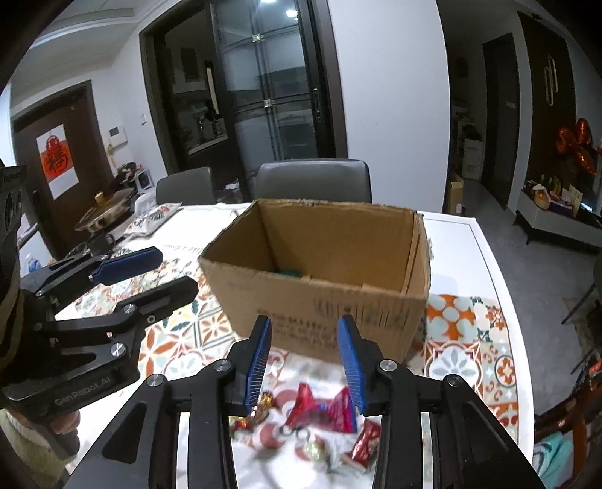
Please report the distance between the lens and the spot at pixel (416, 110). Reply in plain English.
The depth at the spot at pixel (416, 110) is 921 millimeters.
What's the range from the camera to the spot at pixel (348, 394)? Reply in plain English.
The spot at pixel (348, 394) sits 216 millimeters from the camera.
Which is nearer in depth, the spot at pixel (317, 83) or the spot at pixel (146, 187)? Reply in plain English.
Between the spot at pixel (317, 83) and the spot at pixel (146, 187), the lens is nearest to the spot at pixel (317, 83).
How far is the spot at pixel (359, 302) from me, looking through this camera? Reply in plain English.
The spot at pixel (359, 302) is at a depth of 177 millimeters.
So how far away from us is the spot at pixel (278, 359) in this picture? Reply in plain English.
The range from the camera to the spot at pixel (278, 359) is 290 millimeters.
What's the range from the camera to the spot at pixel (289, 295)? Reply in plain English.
The distance between the lens and the spot at pixel (289, 295) is 203 millimeters.
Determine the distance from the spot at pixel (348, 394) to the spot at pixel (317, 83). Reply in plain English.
The straight-line distance between the spot at pixel (348, 394) and the spot at pixel (317, 83) is 1432 millimeters.
